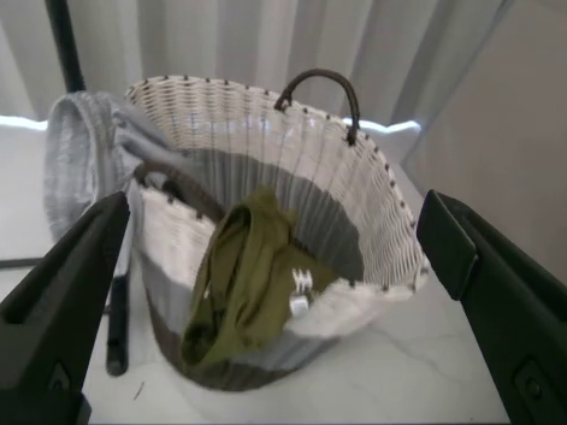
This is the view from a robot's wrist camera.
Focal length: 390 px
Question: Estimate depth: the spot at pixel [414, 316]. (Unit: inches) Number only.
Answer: 36.5

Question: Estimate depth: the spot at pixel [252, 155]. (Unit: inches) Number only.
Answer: 28.4

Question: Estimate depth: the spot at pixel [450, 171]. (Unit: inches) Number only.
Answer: 44.4

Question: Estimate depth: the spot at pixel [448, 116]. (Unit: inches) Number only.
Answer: 45.4

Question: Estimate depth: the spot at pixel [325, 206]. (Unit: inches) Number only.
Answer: 26.9

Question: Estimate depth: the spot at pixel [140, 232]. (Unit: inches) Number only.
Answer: 18.2

